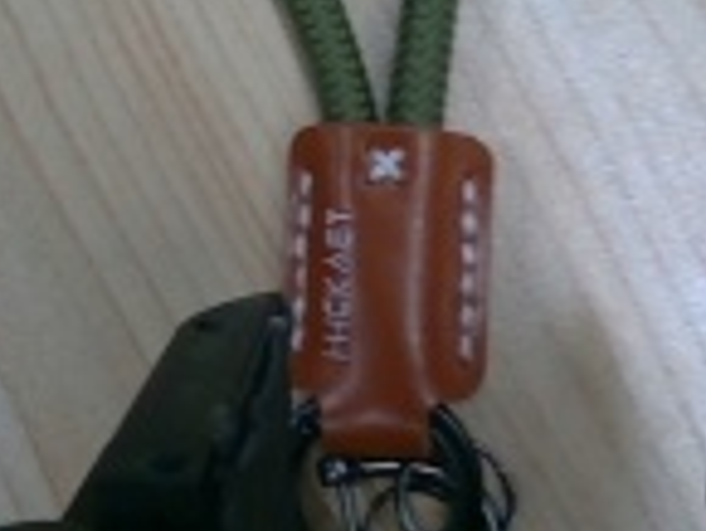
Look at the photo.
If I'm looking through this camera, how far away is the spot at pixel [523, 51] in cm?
Roughly 13.7 cm.
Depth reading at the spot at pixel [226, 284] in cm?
Roughly 13.9 cm.
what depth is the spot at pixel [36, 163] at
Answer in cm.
Roughly 14.2 cm.
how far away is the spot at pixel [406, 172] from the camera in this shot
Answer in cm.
Roughly 12.6 cm.
